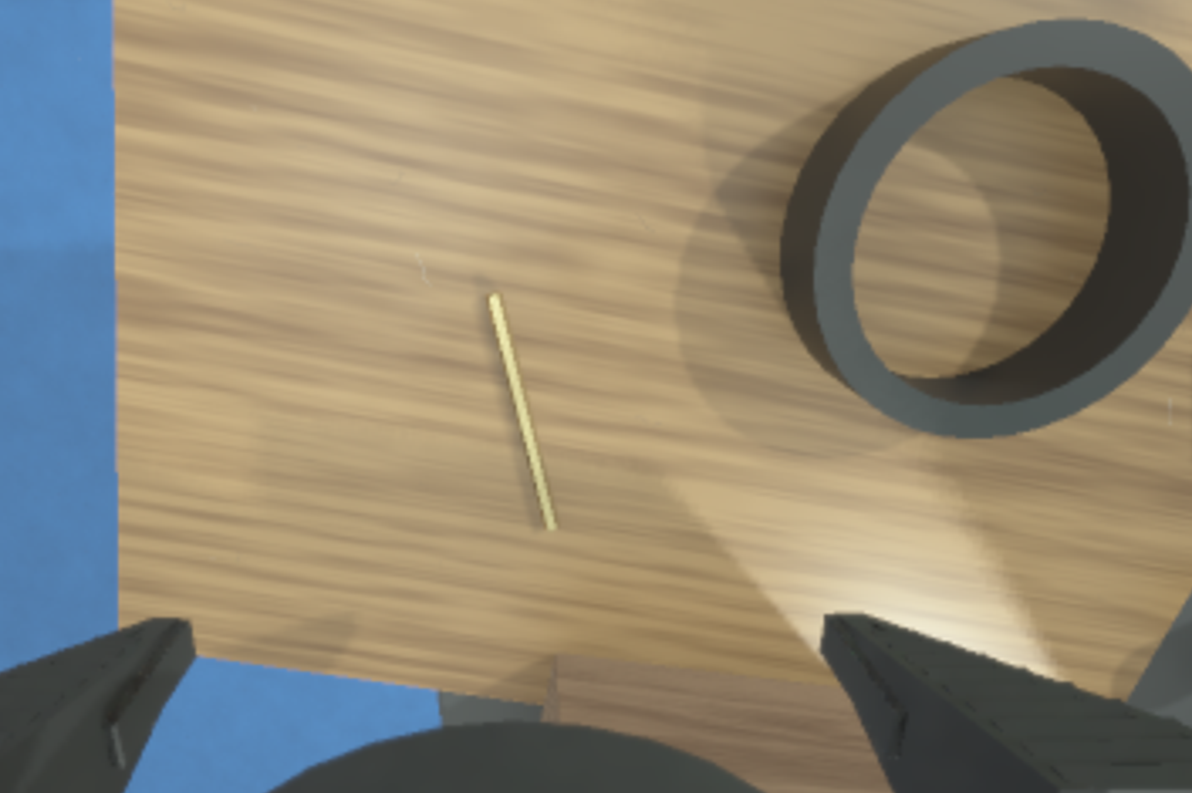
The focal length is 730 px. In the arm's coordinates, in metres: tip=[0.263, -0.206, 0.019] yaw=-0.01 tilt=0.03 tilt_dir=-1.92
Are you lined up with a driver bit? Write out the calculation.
Driver bit: at (521, 409)
Going straight down, the gripper lands at: (515, 430)
Offset right in the picture: about 0.002 m
Offset up in the picture: about 0.007 m
Picture right, in the arm's axes = (cos(yaw), sin(yaw)) = (cos(-0.01), sin(-0.01)) = (1.000, -0.010)
Picture up, in the arm's axes = (-sin(yaw), cos(yaw)) = (0.010, 1.000)
Move = offset right * picture right + offset up * picture up = 0.002 * (1.000, -0.010) + 0.007 * (0.010, 1.000) = (0.002, 0.007) m
New position = tip + move = (0.263, -0.206) + (0.002, 0.007) = (0.265, -0.199) m
Length of the move = sqrt(0.002^2 + 0.007^2) = 0.007 m
Lined up (within 0.02 m)? 0.007 < 0.02, so yes
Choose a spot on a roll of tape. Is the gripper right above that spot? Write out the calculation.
Roll of tape: at (1132, 261)
Going straight down, the gripper lands at: (515, 430)
Offset right in the picture: about 0.154 m
Offset up in the picture: about 0.050 m
Picture right, in the arm's axes = (cos(yaw), sin(yaw)) = (cos(-0.01), sin(-0.01)) = (1.000, -0.010)
Picture up, in the arm's axes = (-sin(yaw), cos(yaw)) = (0.010, 1.000)
Move = offset right * picture right + offset up * picture up = 0.154 * (1.000, -0.010) + 0.050 * (0.010, 1.000) = (0.154, 0.048) m
New position = tip + move = (0.263, -0.206) + (0.154, 0.048) = (0.417, -0.158) m
Length of the move = sqrt(0.154^2 + 0.048^2) = 0.161 m
Lined up (within 0.02 m)? 0.161 >= 0.02, so no
